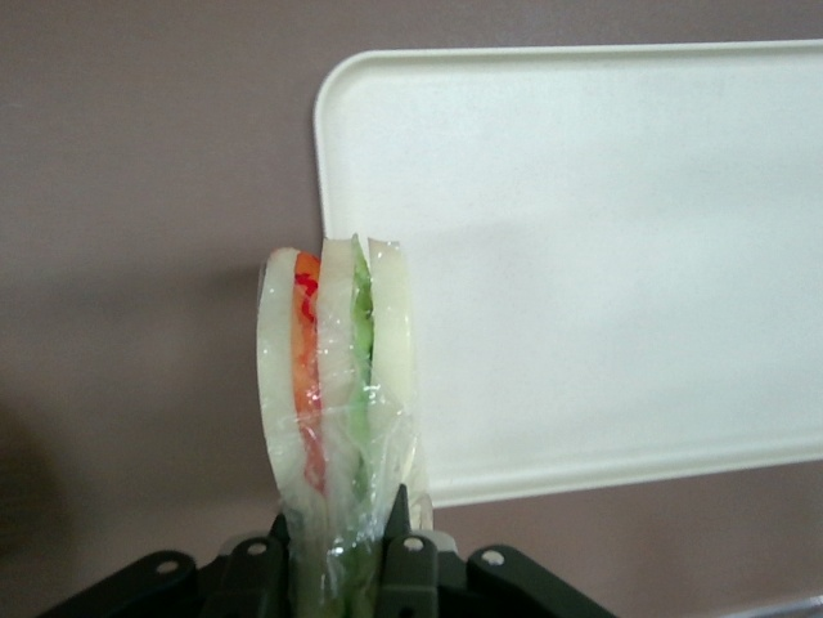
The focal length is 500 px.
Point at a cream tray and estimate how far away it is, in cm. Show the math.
Pixel: (578, 258)
Endpoints: (567, 47), (578, 489)
Size in pixels = √((578 − 567)² + (489 − 47)²) = 442 px
Physical size ≈ 27.5 cm
Distance from the camera = focal length × physical size / size in pixels = 500 × 27.5 / 442 = 31.1 cm
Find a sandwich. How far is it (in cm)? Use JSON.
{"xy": [337, 372], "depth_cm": 15.7}
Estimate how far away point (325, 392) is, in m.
0.15
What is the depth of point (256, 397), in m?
0.30
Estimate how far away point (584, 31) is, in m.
0.27
